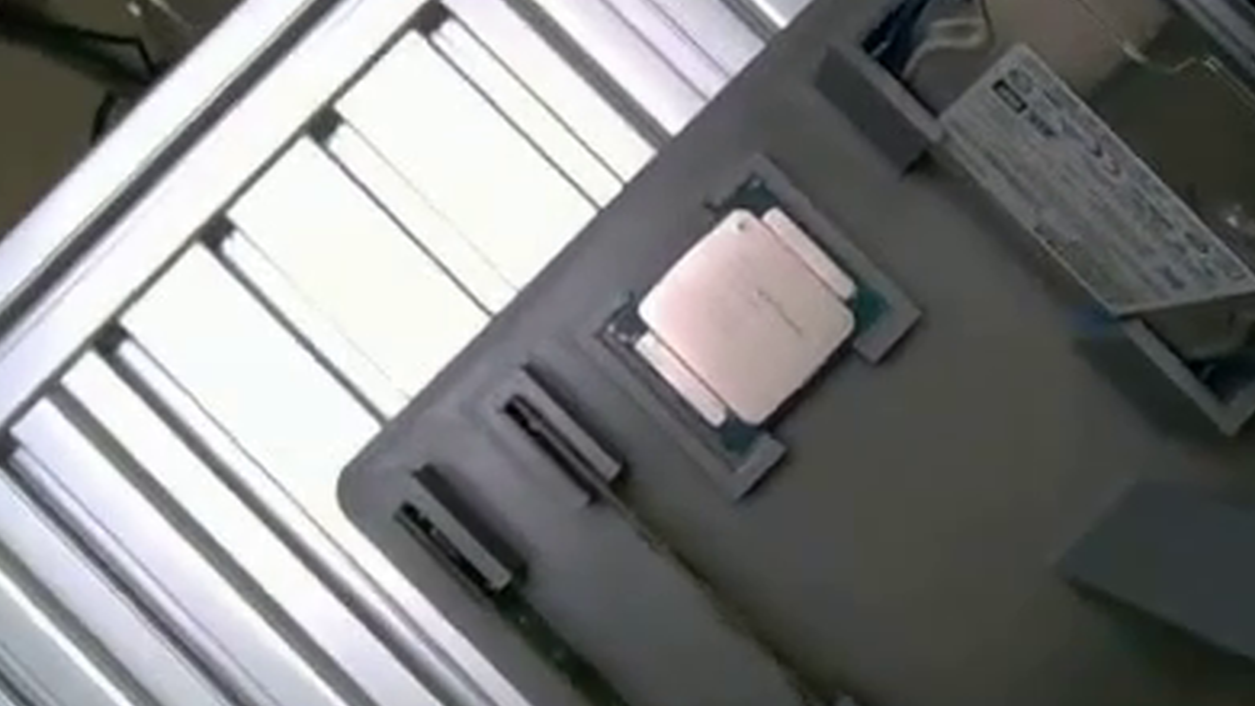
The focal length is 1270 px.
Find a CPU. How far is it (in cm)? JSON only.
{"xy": [736, 316], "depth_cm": 30.7}
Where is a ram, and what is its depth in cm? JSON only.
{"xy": [592, 685], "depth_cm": 31.2}
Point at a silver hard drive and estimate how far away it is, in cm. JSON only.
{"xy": [1195, 181], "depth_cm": 21.3}
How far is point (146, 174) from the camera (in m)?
0.334
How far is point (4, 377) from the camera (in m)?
0.330
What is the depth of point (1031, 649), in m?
0.317
